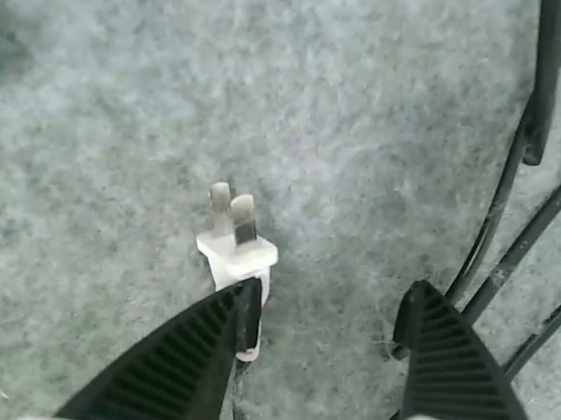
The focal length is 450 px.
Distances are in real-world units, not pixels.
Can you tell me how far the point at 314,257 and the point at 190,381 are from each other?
0.059 meters

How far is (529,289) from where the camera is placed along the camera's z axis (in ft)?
0.532

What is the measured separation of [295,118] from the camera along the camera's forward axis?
0.124 metres

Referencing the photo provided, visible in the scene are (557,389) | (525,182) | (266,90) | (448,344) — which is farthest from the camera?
(557,389)

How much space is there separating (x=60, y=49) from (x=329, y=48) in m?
0.066

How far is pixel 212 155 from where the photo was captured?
0.122 metres

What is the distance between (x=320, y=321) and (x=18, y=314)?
88 millimetres

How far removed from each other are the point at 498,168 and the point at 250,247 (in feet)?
0.269

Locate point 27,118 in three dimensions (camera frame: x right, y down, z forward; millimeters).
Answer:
(-61, -22, 110)

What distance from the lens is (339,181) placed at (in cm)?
13.3

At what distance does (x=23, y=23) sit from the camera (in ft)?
0.340

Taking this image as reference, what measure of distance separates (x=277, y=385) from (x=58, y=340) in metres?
0.069

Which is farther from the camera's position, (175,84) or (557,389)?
(557,389)

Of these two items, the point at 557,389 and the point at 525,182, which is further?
the point at 557,389

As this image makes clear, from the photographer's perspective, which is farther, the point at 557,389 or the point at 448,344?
the point at 557,389

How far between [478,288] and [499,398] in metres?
0.078

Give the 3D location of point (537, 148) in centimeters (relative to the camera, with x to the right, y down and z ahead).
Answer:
(7.8, -1.9, 13.9)

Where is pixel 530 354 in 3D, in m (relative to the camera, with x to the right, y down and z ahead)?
(0.094, 0.055, 0.172)

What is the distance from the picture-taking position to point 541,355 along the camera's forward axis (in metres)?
0.174

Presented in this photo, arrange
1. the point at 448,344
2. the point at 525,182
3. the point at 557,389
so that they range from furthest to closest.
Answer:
the point at 557,389 > the point at 525,182 > the point at 448,344

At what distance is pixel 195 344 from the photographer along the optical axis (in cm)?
10.0

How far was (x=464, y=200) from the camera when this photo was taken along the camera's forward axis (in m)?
0.144

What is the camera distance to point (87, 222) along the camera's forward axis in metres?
0.121
